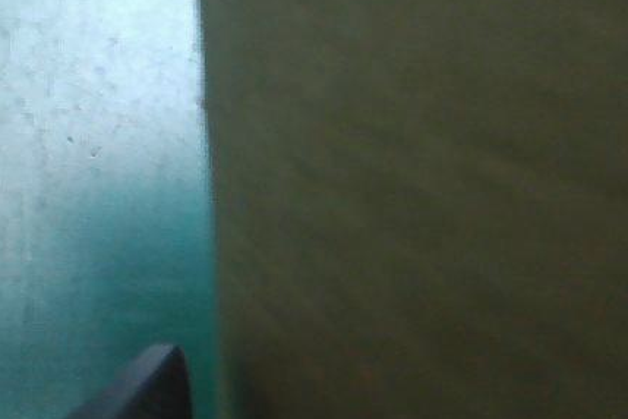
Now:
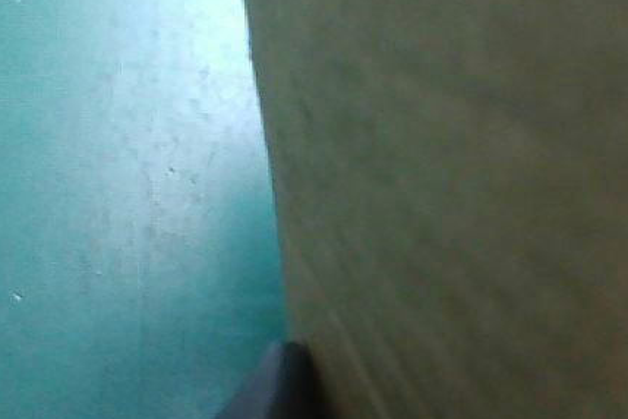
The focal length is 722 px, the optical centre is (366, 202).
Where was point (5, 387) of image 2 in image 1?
out of view
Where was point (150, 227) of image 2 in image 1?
[41, 199]
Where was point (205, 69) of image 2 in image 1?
[114, 37]
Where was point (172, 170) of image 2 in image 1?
[70, 140]
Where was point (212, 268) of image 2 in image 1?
[110, 248]
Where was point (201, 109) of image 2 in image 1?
[108, 78]
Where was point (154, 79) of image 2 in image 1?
[58, 41]
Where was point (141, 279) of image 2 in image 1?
[28, 254]
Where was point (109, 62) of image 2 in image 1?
[7, 16]
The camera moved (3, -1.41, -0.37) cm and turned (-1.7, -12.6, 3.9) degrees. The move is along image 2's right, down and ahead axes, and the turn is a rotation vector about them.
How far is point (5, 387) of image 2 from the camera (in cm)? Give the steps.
In image 1: out of view, so can't triangulate
Depth: about 28.2 cm
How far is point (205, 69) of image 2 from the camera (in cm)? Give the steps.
In image 1: (114, 37)
Lens distortion: small
Without the rotation = (114, 37) rotated by (1.7, 12.6, -3.9) degrees = (270, 35)
Shift in x = 270 - 205 = 65 px
Pixels from centre = 270 - 366 = -96 px
Depth = (focal length * move right - pixels from centre * move ahead) / shift = (722 * 3 - (-96) * (-0.37)) / 65 = (2166 - 35.52) / 65 = 2130.48 / 65 = 32.8 cm
